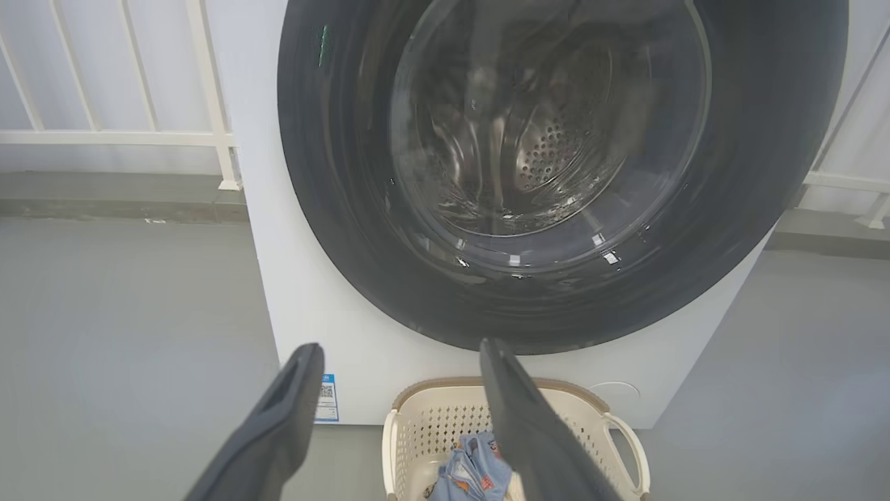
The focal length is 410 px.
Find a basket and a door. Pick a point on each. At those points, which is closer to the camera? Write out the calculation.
Basket: pixel (420, 421), depth: about 55.3 cm
Door: pixel (349, 266), depth: about 41.0 cm
Depths: 41.0 < 55.3
Closer: door
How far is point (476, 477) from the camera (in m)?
0.472
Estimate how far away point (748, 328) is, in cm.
86.6
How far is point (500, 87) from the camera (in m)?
0.389
